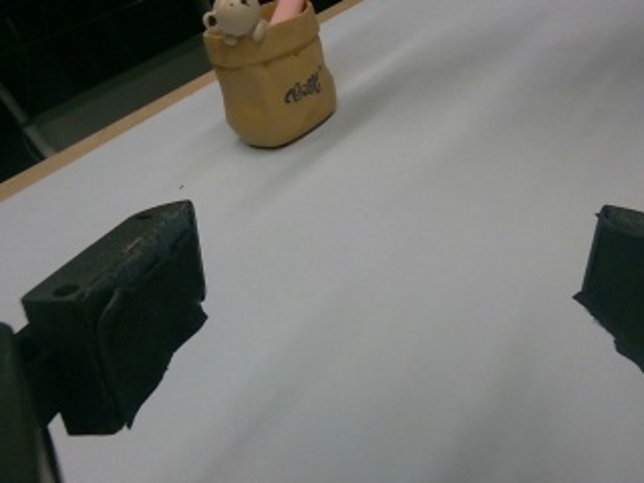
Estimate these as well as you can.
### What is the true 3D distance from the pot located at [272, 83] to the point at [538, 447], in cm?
25.2

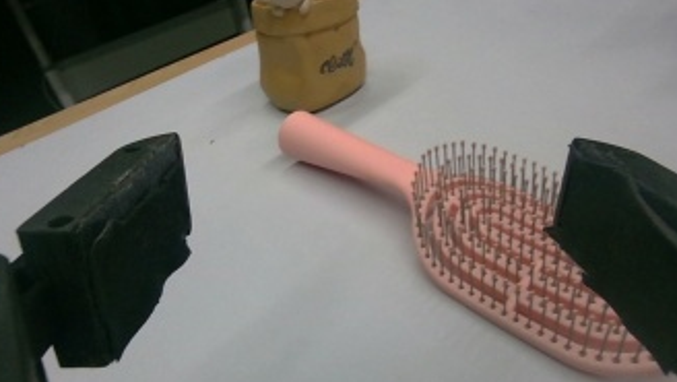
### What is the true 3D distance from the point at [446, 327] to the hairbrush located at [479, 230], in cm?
4.5

